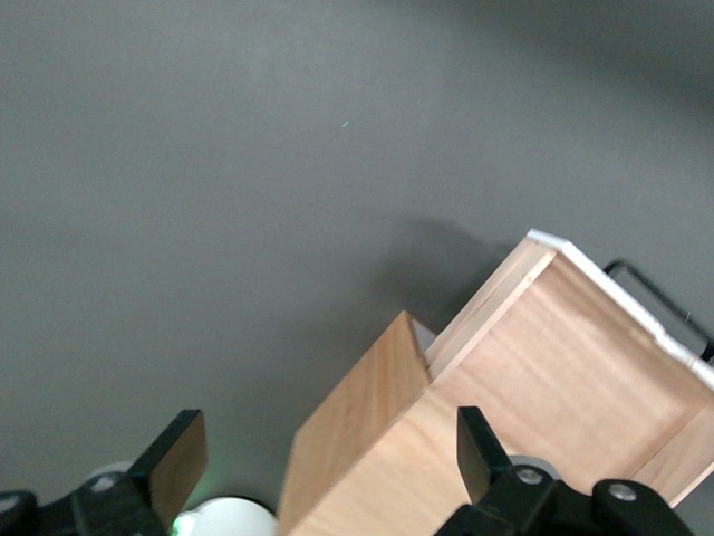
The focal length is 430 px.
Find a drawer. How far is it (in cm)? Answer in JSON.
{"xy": [558, 369], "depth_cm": 50.3}
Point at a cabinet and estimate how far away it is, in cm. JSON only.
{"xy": [379, 447], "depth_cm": 41.2}
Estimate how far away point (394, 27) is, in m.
0.500
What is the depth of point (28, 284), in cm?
59.5
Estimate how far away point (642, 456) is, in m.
0.533
